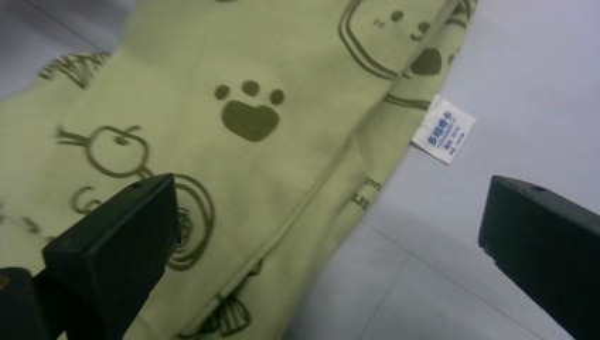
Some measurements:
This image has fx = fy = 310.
* **width of the small white label in scene:** 0.020 m
* **the cloth camera depth:** 0.118 m
* **distance from camera to the small white label:** 0.138 m
